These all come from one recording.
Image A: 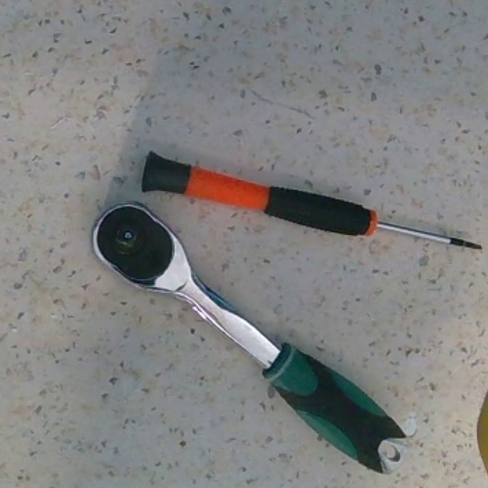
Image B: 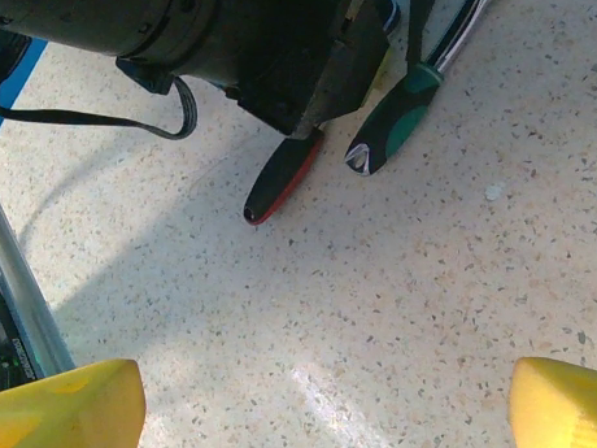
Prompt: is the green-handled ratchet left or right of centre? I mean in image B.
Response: right

